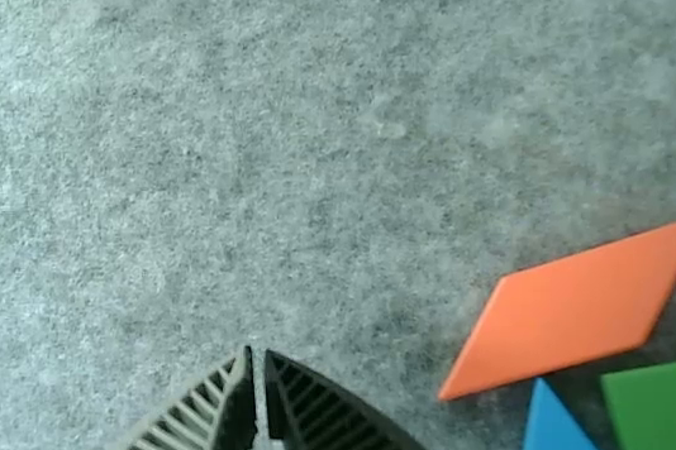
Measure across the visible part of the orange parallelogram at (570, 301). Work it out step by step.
True size ≈ 2.5 cm
Edge pixels: (557, 260), (589, 361)
Size in pixels = sqrt((589 - 557)^2 + (361 - 260)^2) = 106 px
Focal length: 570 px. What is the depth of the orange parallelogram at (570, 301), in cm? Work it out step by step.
Depth = focal length * true size / size in pixels = 570 * 2.5 / 106 = 13.4 cm
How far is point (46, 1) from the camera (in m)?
0.23
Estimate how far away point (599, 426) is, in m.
0.14
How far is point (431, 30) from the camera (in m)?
0.17
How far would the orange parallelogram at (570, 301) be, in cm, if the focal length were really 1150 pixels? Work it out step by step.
Depth = focal length * true size / size in pixels = 1150 * 2.5 / 106 = 27.1 cm
